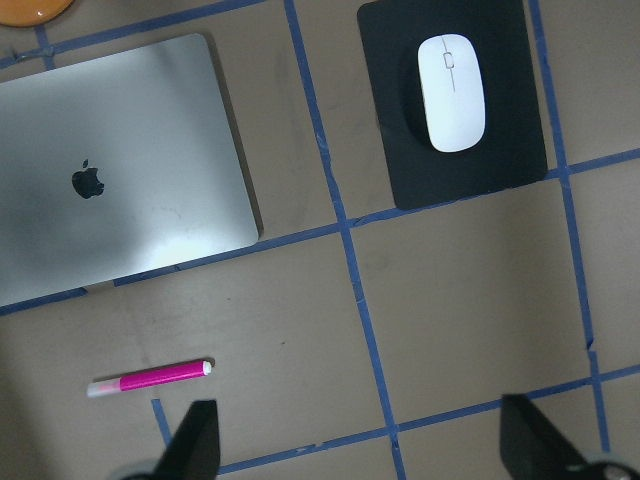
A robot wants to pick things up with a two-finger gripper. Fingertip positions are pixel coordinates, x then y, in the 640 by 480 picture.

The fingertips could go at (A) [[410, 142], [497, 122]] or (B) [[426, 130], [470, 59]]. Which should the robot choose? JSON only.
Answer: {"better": "A", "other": "too_narrow"}

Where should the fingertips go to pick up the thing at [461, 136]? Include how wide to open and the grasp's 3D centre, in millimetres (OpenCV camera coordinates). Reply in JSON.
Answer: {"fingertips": [[408, 100], [487, 89]], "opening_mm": 80, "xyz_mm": [125, -144, 457]}

